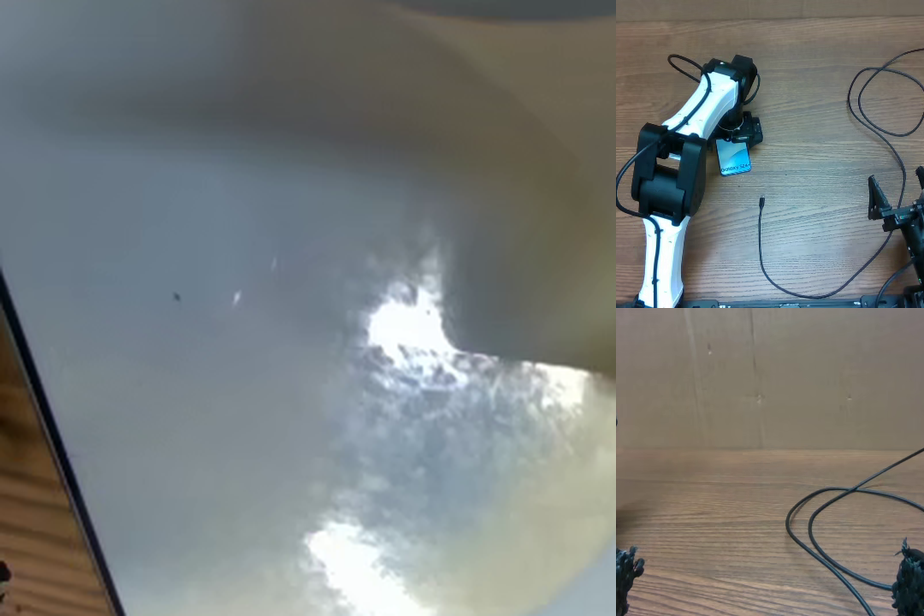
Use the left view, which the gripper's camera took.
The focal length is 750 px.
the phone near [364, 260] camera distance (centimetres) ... 7
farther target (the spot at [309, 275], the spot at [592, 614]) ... spot at [592, 614]
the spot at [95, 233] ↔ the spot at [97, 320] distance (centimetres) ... 1
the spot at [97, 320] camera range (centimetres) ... 8
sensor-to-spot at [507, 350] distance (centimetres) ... 8
